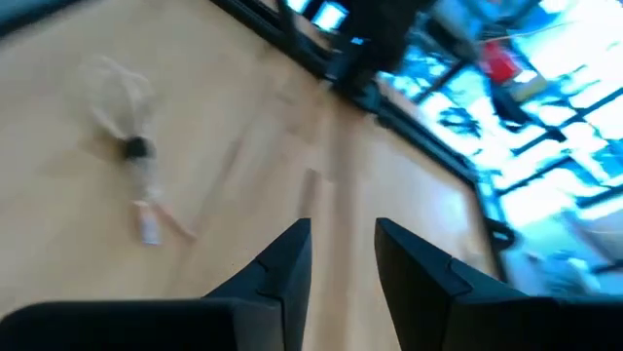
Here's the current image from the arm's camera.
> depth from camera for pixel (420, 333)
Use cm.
7 cm
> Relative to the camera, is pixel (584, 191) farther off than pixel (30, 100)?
yes
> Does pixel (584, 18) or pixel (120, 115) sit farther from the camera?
pixel (584, 18)
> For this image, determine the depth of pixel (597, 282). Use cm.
299 cm
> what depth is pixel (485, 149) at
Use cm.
359 cm
